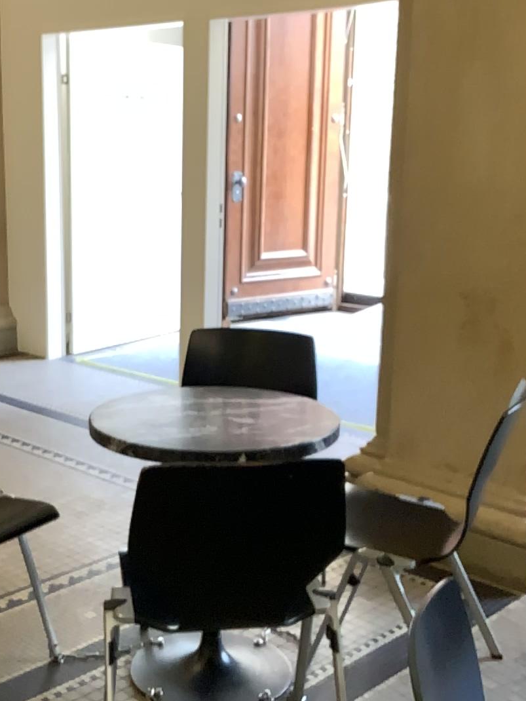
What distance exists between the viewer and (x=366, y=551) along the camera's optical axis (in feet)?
9.05

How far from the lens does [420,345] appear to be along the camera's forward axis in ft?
12.1

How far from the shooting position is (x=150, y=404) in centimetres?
284

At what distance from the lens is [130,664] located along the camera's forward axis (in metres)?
2.74

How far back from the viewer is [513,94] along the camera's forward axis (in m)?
3.32

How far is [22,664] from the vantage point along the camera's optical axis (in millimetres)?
2830

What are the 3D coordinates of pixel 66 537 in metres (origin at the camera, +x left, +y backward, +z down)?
(0.70, -3.74, 0.67)

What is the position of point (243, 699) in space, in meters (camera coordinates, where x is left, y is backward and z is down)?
(0.05, -2.69, 0.89)

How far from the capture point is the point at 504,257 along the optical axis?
3423mm

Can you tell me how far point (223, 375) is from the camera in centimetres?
322

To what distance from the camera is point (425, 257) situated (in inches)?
143

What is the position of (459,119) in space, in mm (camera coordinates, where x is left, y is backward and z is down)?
(-632, -3445, -744)
